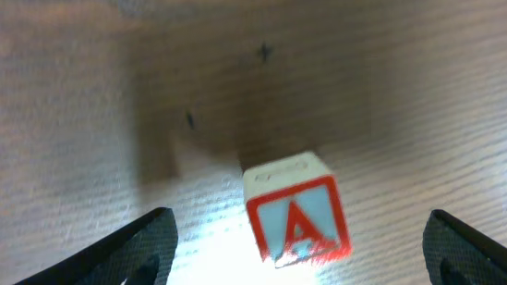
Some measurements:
> Could you tell me the side and height adjustment to line the gripper up with the red-edged block at pixel (x=327, y=248)? I need it in cm.
1.0 right, 0.5 down
